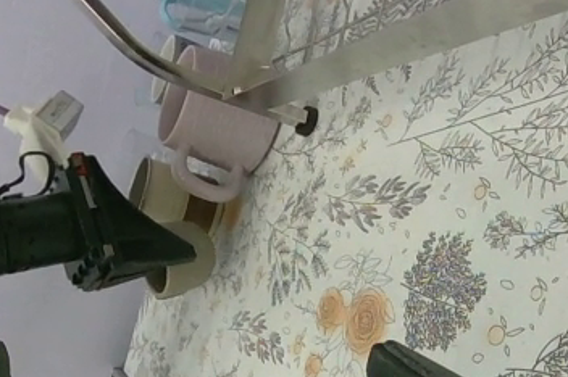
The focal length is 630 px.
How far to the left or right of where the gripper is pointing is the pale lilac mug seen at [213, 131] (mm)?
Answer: For the pale lilac mug seen at [213, 131]: 17 mm to the right.
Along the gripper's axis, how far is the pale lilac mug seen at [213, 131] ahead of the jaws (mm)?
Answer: Approx. 357 mm.
